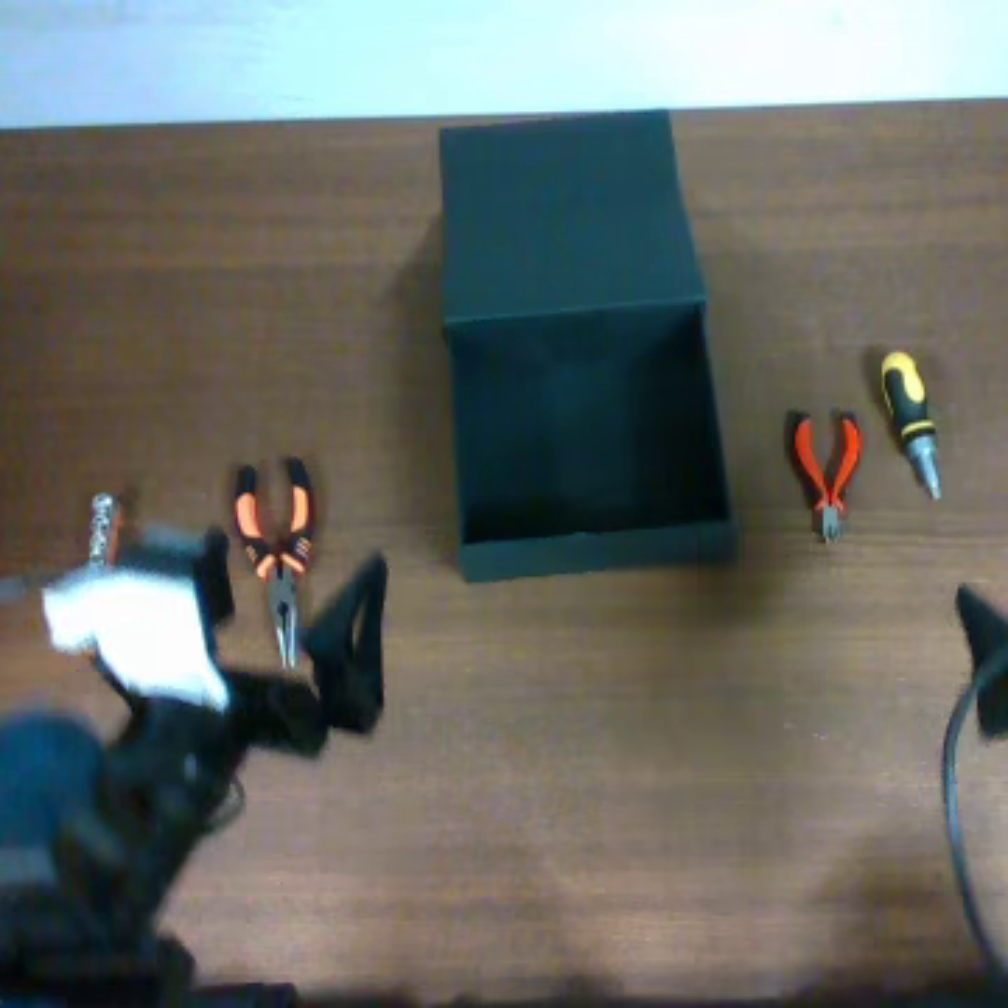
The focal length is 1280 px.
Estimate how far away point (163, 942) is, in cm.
52.0
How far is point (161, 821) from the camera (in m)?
0.551
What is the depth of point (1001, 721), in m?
0.624
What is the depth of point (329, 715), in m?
0.615
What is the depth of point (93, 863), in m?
0.499
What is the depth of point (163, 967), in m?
0.514
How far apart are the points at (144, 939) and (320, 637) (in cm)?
14.3
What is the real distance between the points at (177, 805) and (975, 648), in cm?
39.8
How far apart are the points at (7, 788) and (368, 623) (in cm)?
19.4
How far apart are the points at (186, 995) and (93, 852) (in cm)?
8.2
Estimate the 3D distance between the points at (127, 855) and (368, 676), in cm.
14.4
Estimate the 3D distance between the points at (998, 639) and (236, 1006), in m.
0.449
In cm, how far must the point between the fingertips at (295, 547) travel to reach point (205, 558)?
5.1
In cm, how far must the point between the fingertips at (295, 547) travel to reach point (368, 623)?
6.4
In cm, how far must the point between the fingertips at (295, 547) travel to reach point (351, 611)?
7.7
